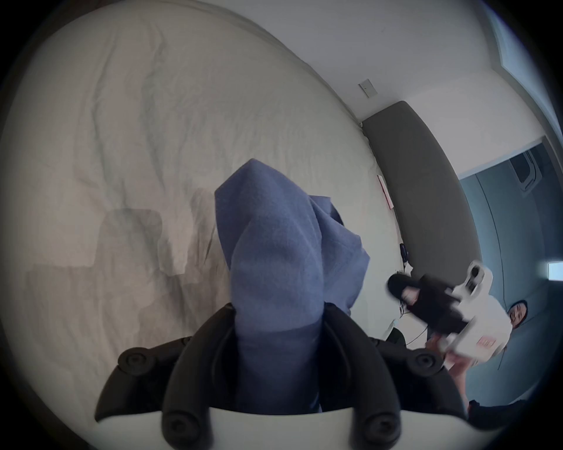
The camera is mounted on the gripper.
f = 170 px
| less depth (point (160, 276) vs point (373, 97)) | point (160, 276) |
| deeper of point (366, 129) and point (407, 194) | point (366, 129) |
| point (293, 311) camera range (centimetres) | 7.2 |
